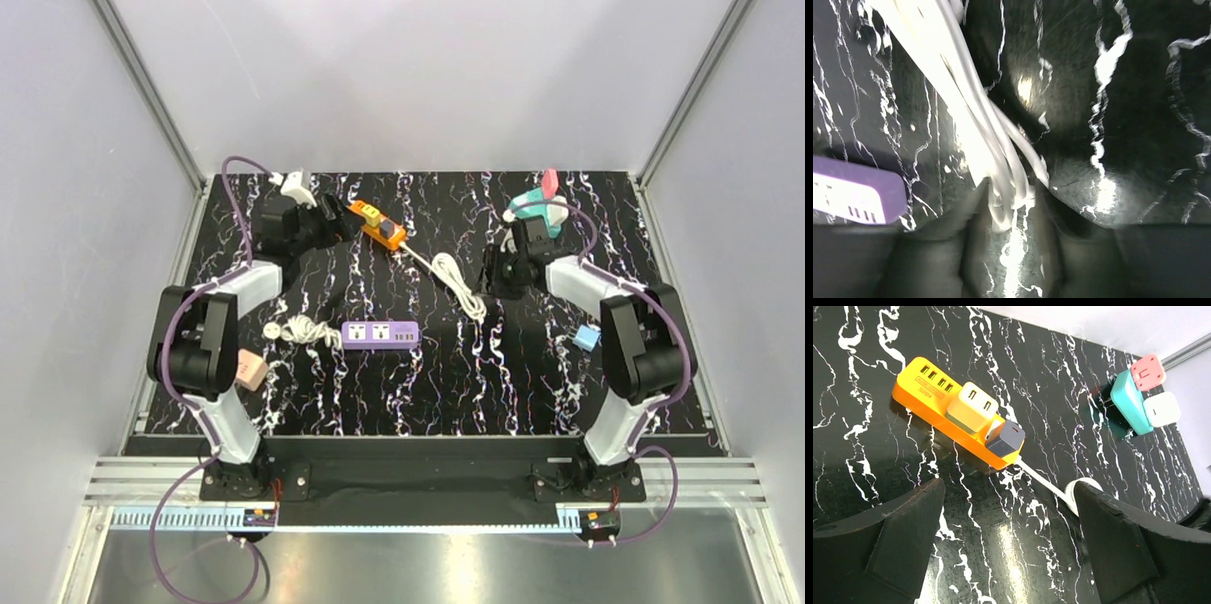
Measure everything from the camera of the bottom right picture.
camera to the spot at 1063,488 distance pls
1: 17 centimetres
2: 25 centimetres
3: 12 centimetres
4: 37 centimetres
4: 37 centimetres
what is distance of the cream plug at 973,405 to the camera
1: 42 centimetres
2: 135 centimetres
3: 23 centimetres
4: 75 centimetres
3: 23 centimetres
Please tell me the depth of the grey plug at 1004,437 as seen from the camera.
1: 26 centimetres
2: 47 centimetres
1: 26 centimetres
depth from camera for the spot at 945,393
1: 27 centimetres
2: 50 centimetres
1: 27 centimetres
Am I right that the spot at 898,470 is closer to the camera than the spot at 1116,536, or not?
1: Yes
2: No
2: No
Is distance camera to the spot at 827,371 smaller than 40 centimetres?
1: No
2: Yes
2: Yes
Is the spot at 836,371 nearer the camera than the spot at 1036,400, or is it the reverse?
1: the spot at 836,371
2: the spot at 1036,400
1: the spot at 836,371
